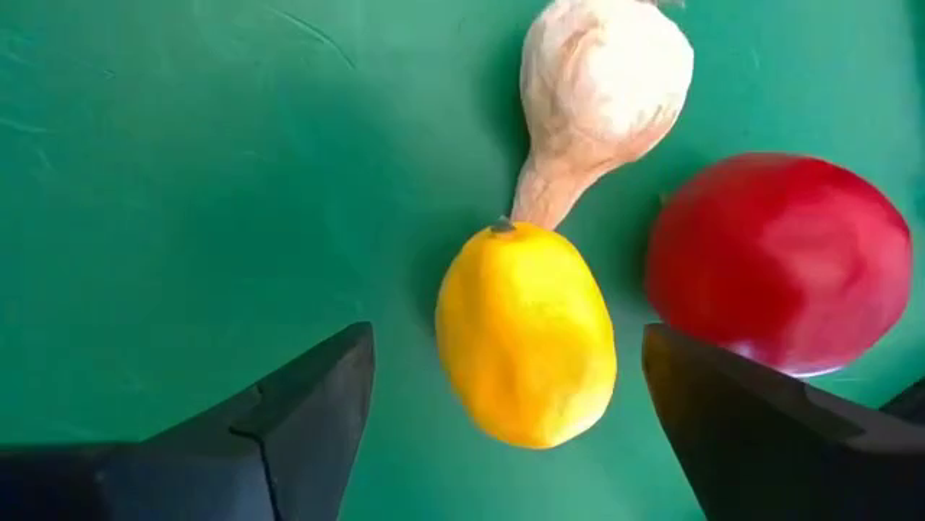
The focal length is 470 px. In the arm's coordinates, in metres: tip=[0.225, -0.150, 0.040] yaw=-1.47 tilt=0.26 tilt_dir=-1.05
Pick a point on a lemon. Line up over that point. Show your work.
Lemon: pixel (526, 336)
Going straight down, the gripper lands at: (503, 336)
Gap right in the image ~ 0.005 m
Gap up in the image ~ 0.000 m
Image right, in the arm's axes = (cos(yaw), sin(yaw)) = (cos(-1.47), sin(-1.47)) = (0.101, -0.995)
Image up, in the arm's axes = (-sin(yaw), cos(yaw)) = (0.995, 0.101)
Move = gap right * image right + gap up * image up = 0.005 * (0.101, -0.995) + 0.000 * (0.995, 0.101) = (0.001, -0.005) m
Goal = tip + move = (0.225, -0.150) + (0.001, -0.005) = (0.226, -0.155) m
Distance to move = sqrt(0.001**2 + (-0.005)**2) = 0.005 m
Lined up already (within 0.02 m)? 0.005 < 0.02, so yes
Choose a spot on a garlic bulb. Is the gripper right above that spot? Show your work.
Garlic bulb: pixel (600, 87)
Going straight down, the gripper lands at: (503, 336)
Gap right in the image ~ 0.023 m
Gap up in the image ~ 0.058 m
Image right, in the arm's axes = (cos(yaw), sin(yaw)) = (cos(-1.47), sin(-1.47)) = (0.101, -0.995)
Image up, in the arm's axes = (-sin(yaw), cos(yaw)) = (0.995, 0.101)
Move = gap right * image right + gap up * image up = 0.023 * (0.101, -0.995) + 0.058 * (0.995, 0.101) = (0.060, -0.017) m
Goal = tip + move = (0.225, -0.150) + (0.060, -0.017) = (0.285, -0.167) m
Distance to move = sqrt(0.060**2 + (-0.017)**2) = 0.062 m
Lined up (within 0.02 m)? 0.062 >= 0.02, so no
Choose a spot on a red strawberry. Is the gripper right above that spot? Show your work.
Red strawberry: pixel (776, 261)
Going straight down, the gripper lands at: (503, 336)
Gap right in the image ~ 0.073 m
Gap up in the image ~ 0.016 m
Image right, in the arm's axes = (cos(yaw), sin(yaw)) = (cos(-1.47), sin(-1.47)) = (0.101, -0.995)
Image up, in the arm's axes = (-sin(yaw), cos(yaw)) = (0.995, 0.101)
Move = gap right * image right + gap up * image up = 0.073 * (0.101, -0.995) + 0.016 * (0.995, 0.101) = (0.023, -0.071) m
Goal = tip + move = (0.225, -0.150) + (0.023, -0.071) = (0.248, -0.221) m
Distance to move = sqrt(0.023**2 + (-0.071)**2) = 0.075 m
Lined up (within 0.02 m)? 0.075 >= 0.02, so no
